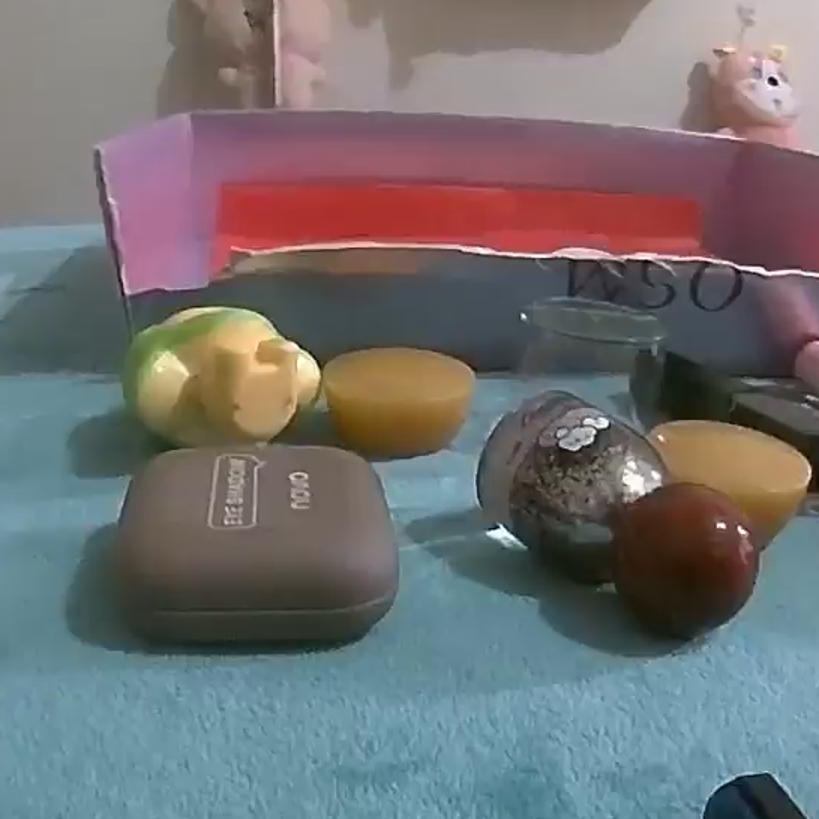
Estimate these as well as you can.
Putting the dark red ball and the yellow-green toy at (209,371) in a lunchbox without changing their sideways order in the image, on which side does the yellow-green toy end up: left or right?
Left
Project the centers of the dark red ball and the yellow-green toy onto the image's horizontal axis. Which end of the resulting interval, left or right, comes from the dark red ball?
Right
